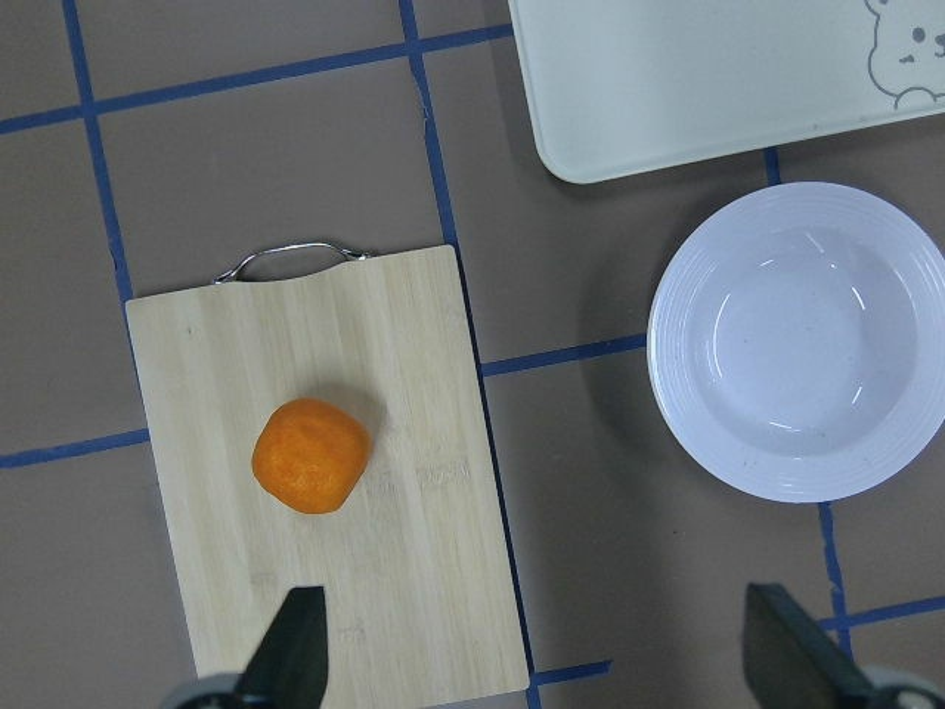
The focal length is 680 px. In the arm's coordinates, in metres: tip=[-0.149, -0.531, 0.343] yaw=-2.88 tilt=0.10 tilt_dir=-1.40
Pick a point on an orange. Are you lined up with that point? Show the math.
Orange: pixel (312, 457)
Where the gripper would land: (493, 430)
Offset right in the image: about -0.117 m
Offset up in the image: about -0.006 m
Image right, in the arm's axes = (cos(yaw), sin(yaw)) = (cos(-2.88), sin(-2.88)) = (-0.966, -0.259)
Image up, in the arm's axes = (-sin(yaw), cos(yaw)) = (0.259, -0.966)
Move = offset right * image right + offset up * image up = -0.117 * (-0.966, -0.259) + (-0.006) * (0.259, -0.966) = (0.111, 0.036) m
Goal = tip + move = (-0.149, -0.531) + (0.111, 0.036) = (-0.038, -0.495) m
Length of the move = sqrt(0.111^2 + 0.036^2) = 0.117 m
Lined up (within 0.02 m)? 0.117 >= 0.02, so no
